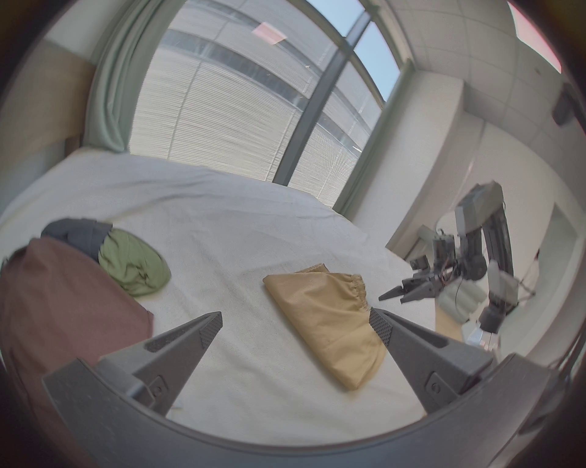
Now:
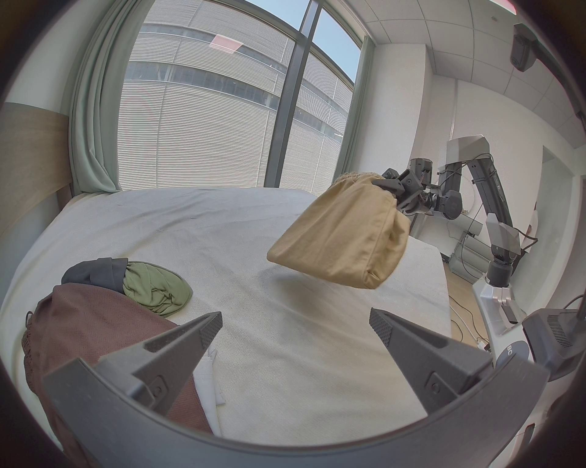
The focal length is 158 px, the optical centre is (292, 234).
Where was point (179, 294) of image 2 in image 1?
[155, 275]
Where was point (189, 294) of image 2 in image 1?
[166, 277]
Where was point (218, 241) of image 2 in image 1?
[212, 227]
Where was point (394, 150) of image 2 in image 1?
[409, 175]
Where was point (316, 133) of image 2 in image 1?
[335, 142]
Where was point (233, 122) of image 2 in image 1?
[257, 111]
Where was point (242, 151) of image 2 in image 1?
[258, 143]
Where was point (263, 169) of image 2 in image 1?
[276, 165]
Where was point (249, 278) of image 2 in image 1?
[235, 274]
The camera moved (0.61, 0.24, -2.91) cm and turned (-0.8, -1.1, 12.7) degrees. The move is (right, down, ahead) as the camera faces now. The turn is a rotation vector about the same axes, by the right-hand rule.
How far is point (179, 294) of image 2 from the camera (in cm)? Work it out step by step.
In image 1: (155, 275)
Lens distortion: too large to triangulate
Estimated depth ≈ 22.8 cm
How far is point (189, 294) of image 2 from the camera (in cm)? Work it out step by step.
In image 1: (166, 277)
Lens distortion: too large to triangulate
Estimated depth ≈ 25.0 cm
